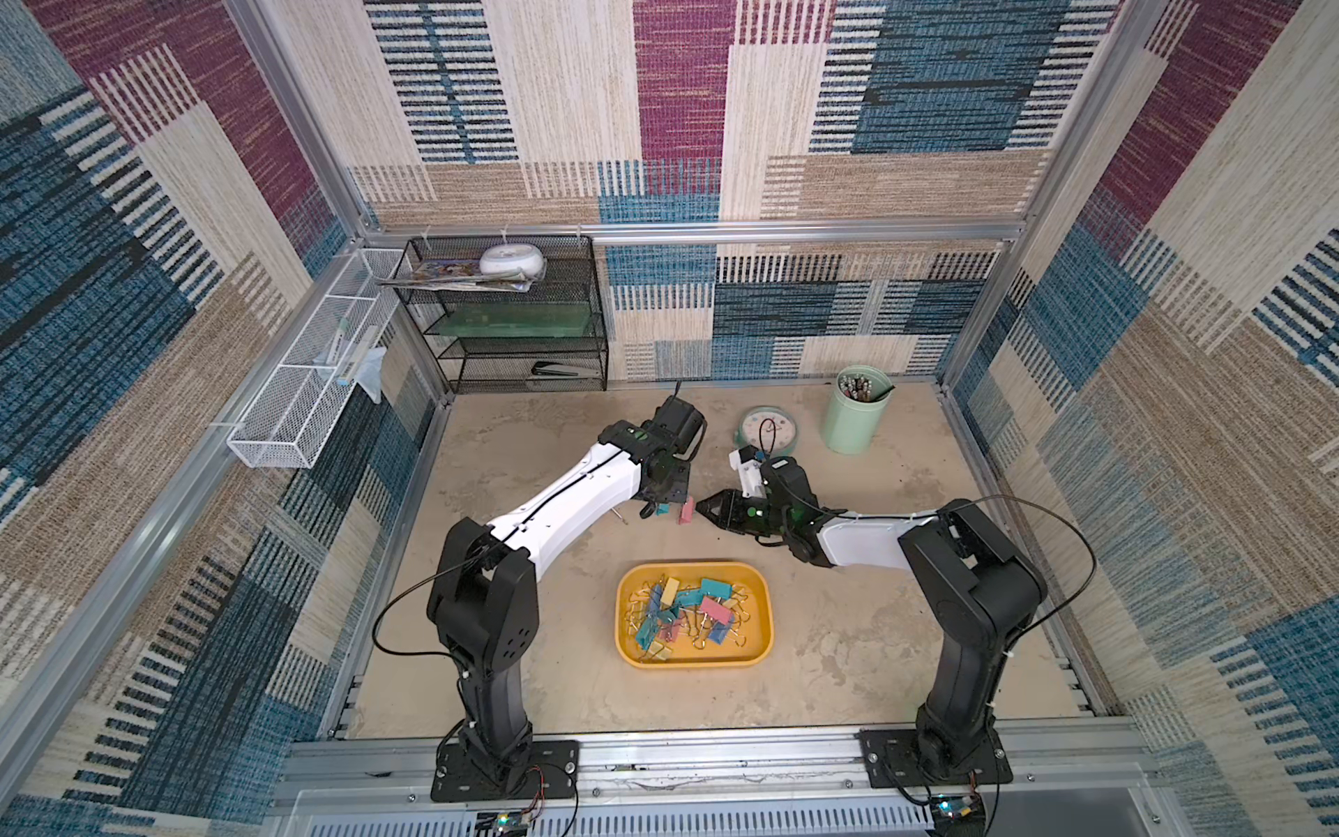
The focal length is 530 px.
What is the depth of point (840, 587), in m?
0.927
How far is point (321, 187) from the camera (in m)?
0.860
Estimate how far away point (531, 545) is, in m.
0.494
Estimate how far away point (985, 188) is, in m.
0.920
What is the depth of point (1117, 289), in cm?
78.5
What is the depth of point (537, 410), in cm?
118.7
